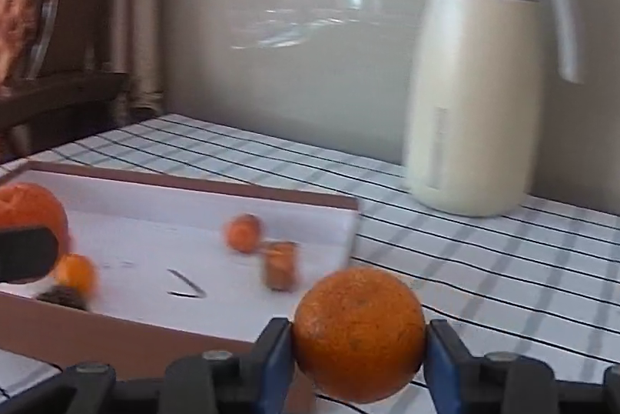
In the OpenGL convention, where the camera looks down the negative z axis, which object has the more negative z value, the cream thermos jug or the small round fruit at (358, 328)? Answer in JSON.
Answer:
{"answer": "the cream thermos jug"}
Starting at the camera, which would the arm touch after the longer straight move, the cream thermos jug or the small round fruit at (358, 328)? Answer in JSON.
Answer:
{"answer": "the cream thermos jug"}
Suppose the picture is mirrored top-to-bottom. Is the small round fruit at (358, 328) then to the left or right of the cream thermos jug? Answer in JSON.
Answer:
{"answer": "left"}
If rows were numbered upward starting from the bottom edge, which of the small round fruit at (358, 328) or the cream thermos jug would be in a lower-numbered row? Answer in JSON.
Answer:
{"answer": "the small round fruit"}
Which way should the wrist shift in the image, right or left, to go from hovering above the small round fruit at (358, 328) to hovering above the cream thermos jug? Answer in JSON.
Answer:
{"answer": "right"}
To remove the part of the tray at (174, 293) from the shot by discarding one half, right or left, which half goes? Answer in JSON.
Answer:
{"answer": "left"}
